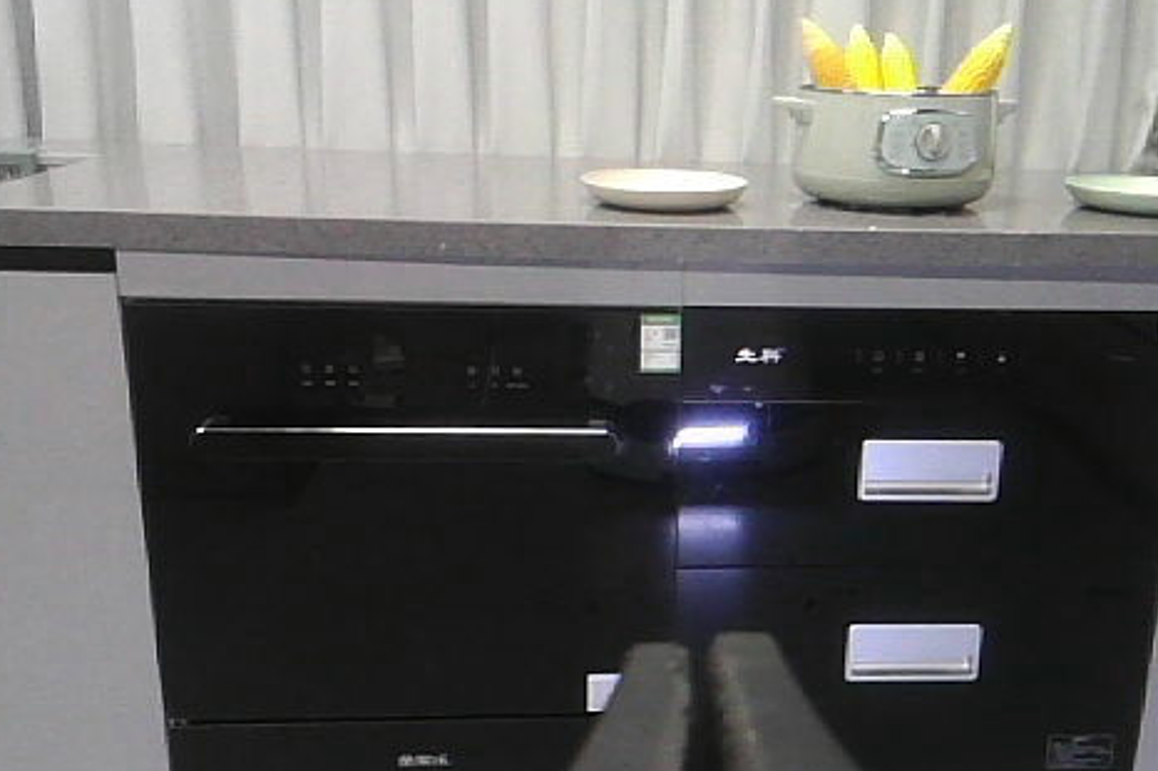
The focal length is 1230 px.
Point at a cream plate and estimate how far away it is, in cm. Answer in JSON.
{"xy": [667, 187], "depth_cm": 148.9}
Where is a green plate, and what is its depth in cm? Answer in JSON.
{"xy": [1149, 192], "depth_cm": 153.6}
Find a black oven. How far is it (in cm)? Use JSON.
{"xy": [401, 540], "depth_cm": 137.0}
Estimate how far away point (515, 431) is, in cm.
133.4
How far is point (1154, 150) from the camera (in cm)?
192.0
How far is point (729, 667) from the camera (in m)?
0.109
